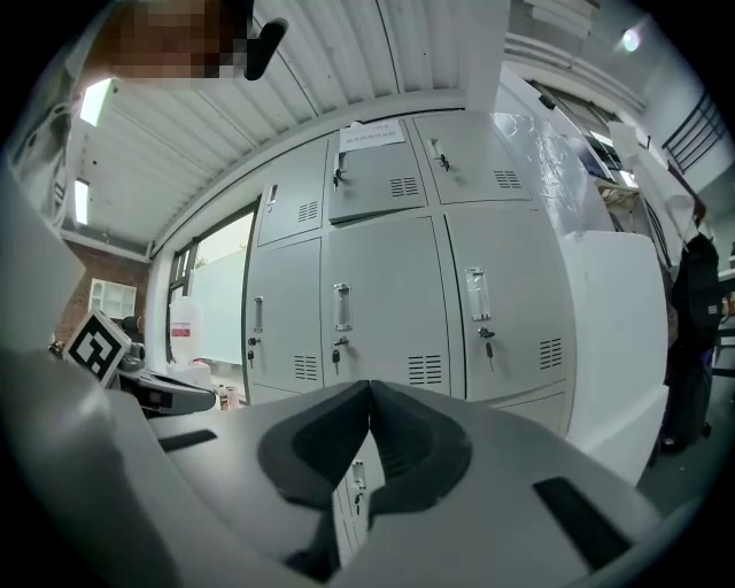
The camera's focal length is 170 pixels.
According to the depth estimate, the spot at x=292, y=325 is 17.5 inches from the camera.
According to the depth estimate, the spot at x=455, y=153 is 15.6 inches from the camera.
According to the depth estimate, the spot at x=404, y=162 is 16.8 inches from the camera.
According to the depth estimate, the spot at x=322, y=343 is 16.3 inches from the camera.
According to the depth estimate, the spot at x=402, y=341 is 14.2 inches from the camera.
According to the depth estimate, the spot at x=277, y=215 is 20.9 inches from the camera.
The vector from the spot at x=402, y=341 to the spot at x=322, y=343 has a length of 7.7 inches.
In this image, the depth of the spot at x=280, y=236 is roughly 20.0 inches.
